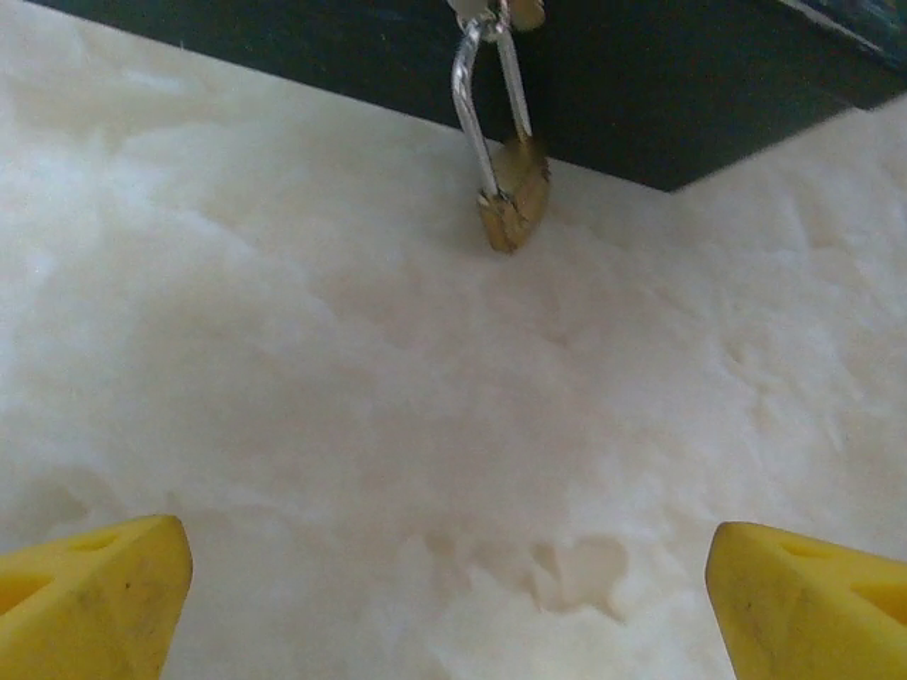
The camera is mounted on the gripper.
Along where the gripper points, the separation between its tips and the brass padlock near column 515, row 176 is 95 mm.
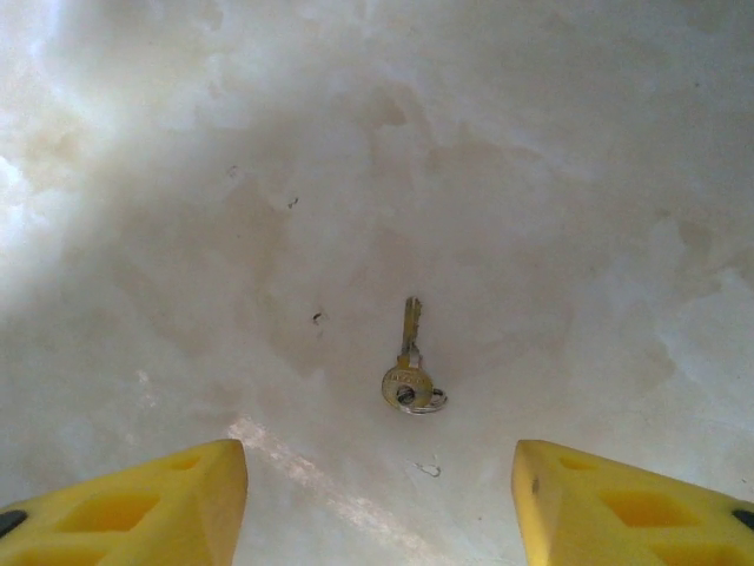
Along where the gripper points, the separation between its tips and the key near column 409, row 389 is 45 mm.
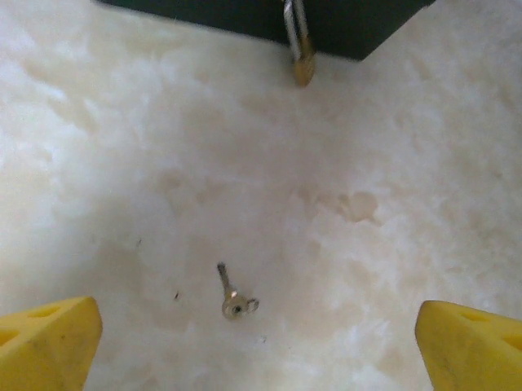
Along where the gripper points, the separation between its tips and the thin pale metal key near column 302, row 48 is 198 mm.
